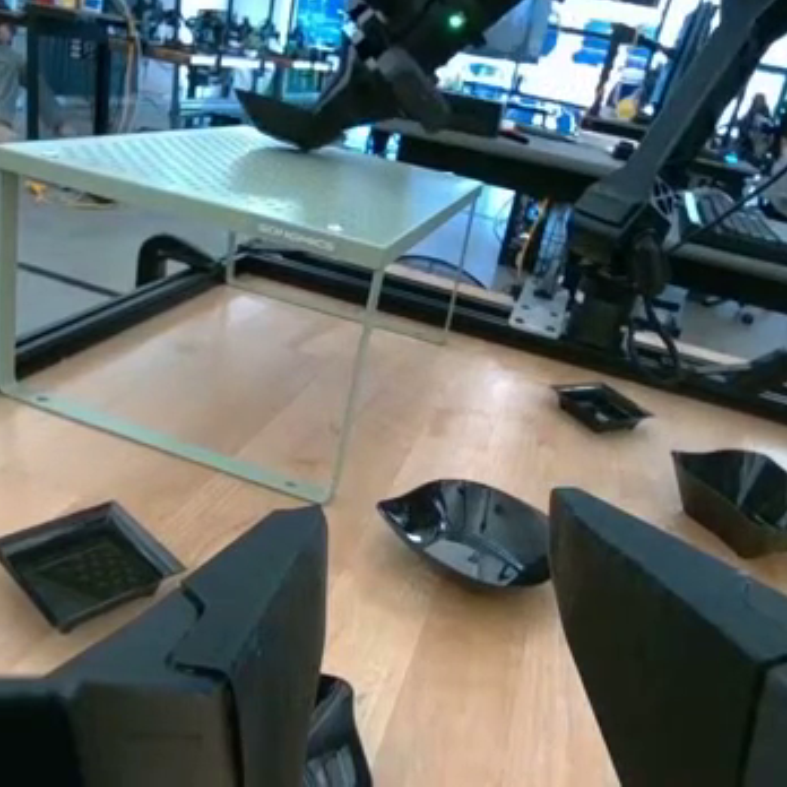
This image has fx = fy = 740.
Input: I need to know whether the small square plate at 89,561 is narrow enough for fingers that open to 31 mm. Is it?
A: Yes
B: No
Output: B
Input: Keeping the camera still, which direction would the small square plate at 89,561 have to move to be centred left-to-right in the image? Pick left or right.
A: right
B: left
Output: A
